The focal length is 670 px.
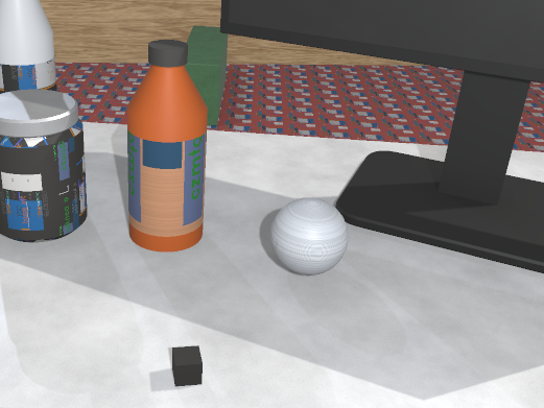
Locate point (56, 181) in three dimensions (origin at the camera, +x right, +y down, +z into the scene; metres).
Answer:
(-0.172, -0.018, 0.519)

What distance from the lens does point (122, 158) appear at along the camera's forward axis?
0.70m

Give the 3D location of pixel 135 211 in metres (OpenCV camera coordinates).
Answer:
(-0.112, 0.006, 0.538)

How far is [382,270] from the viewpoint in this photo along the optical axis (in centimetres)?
55.1

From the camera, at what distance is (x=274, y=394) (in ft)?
1.36

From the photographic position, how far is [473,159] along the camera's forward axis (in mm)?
641

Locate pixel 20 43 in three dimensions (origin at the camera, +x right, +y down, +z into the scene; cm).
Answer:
(-22.7, -14.5, 58.0)

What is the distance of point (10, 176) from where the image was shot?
0.51 metres

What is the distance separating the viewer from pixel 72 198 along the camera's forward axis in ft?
1.77

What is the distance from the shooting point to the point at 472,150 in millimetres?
637

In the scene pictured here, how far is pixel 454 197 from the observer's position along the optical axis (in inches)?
25.91

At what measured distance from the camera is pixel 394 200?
2.105ft
